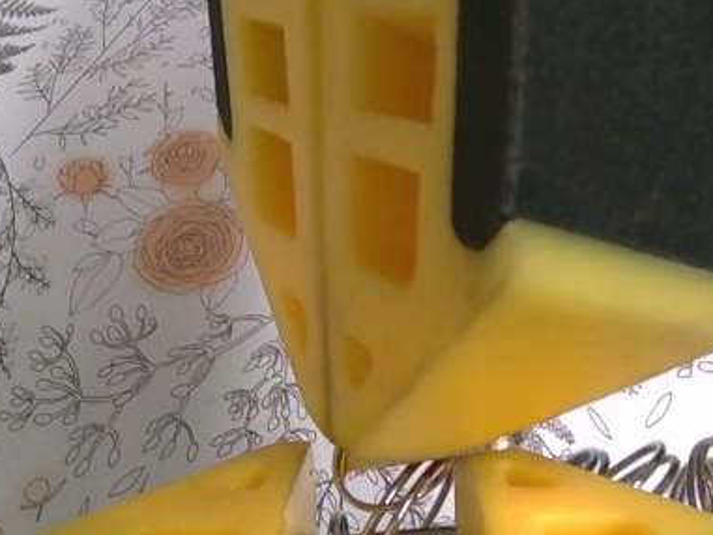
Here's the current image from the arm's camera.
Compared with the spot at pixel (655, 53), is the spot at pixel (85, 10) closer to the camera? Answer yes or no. No
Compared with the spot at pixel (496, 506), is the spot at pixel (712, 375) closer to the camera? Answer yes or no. No
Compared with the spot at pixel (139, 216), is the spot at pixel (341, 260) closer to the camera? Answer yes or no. Yes
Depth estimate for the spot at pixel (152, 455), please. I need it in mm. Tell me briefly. 219 mm from the camera.
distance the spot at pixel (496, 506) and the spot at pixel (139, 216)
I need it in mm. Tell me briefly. approx 217 mm
